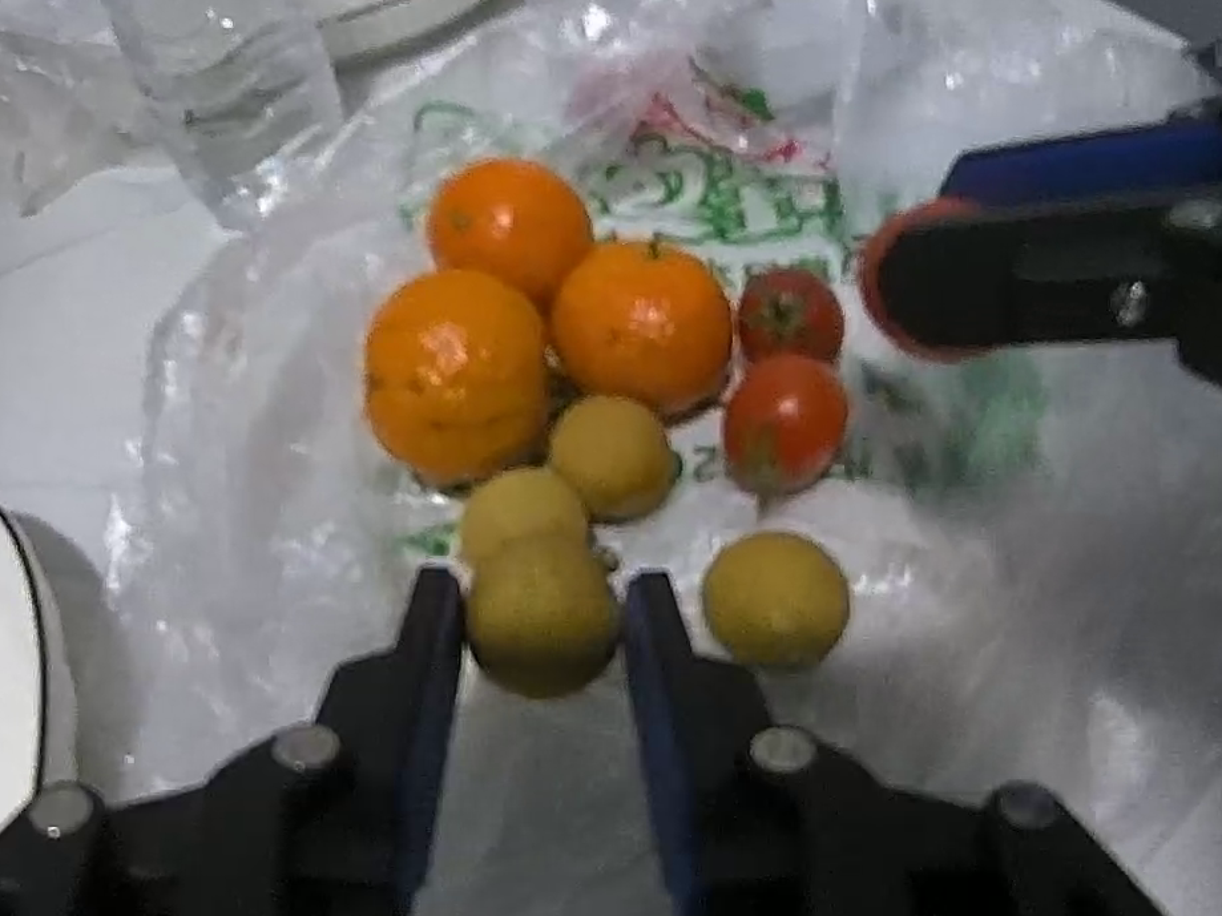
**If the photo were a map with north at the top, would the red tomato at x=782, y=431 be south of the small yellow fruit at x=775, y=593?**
No.

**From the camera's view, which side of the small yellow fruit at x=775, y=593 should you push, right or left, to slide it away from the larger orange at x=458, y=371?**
Left.

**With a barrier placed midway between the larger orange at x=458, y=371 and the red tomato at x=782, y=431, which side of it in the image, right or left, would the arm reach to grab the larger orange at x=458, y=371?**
Left.

